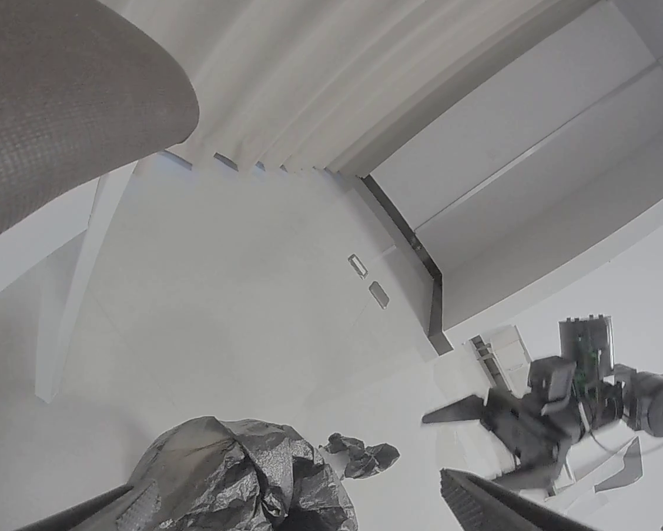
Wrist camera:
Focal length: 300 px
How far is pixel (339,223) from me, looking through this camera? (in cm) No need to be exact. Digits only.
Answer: 161
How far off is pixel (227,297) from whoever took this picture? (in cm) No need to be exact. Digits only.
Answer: 69
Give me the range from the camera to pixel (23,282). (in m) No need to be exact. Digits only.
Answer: 0.34
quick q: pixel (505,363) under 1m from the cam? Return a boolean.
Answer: false
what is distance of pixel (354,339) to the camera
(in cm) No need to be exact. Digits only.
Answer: 104
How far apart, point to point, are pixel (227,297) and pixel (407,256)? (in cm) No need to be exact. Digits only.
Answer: 191
